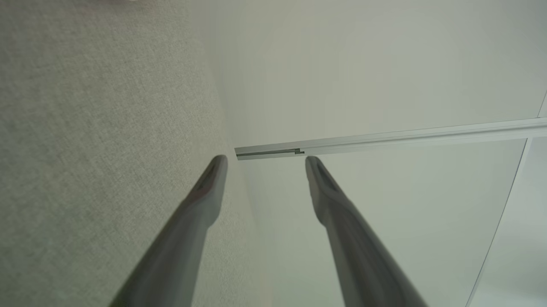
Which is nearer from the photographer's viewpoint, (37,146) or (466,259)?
(37,146)

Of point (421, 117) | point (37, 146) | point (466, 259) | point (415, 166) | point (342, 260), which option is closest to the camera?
point (342, 260)

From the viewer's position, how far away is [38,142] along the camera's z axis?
0.111 m

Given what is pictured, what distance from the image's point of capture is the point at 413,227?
86.8cm

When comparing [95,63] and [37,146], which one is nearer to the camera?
[37,146]

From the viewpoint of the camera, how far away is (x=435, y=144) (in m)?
0.711

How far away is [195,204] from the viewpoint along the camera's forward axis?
0.076 meters

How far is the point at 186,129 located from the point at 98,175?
0.389ft

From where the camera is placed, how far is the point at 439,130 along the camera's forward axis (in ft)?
2.252

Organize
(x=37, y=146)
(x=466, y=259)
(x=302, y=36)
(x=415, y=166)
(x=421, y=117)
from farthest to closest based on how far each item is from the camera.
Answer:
(x=466, y=259) → (x=415, y=166) → (x=421, y=117) → (x=302, y=36) → (x=37, y=146)

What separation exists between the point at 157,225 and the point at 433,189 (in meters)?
0.940

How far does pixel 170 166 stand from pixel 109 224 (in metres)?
0.080

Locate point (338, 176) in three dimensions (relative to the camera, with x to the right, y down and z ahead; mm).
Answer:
(254, 113, 804)

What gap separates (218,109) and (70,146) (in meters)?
0.253

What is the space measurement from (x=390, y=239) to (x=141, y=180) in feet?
3.419

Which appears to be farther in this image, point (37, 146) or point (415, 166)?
point (415, 166)

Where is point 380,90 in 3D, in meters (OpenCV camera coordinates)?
(0.338, -0.179, 0.644)

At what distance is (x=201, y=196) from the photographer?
0.262ft

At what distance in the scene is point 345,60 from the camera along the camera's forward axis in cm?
61.5

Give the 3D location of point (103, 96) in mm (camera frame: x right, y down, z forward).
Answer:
(-125, -38, 151)

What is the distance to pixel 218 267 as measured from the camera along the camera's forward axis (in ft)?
0.950

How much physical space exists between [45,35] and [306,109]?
0.628 m

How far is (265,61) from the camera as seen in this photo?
63.2cm
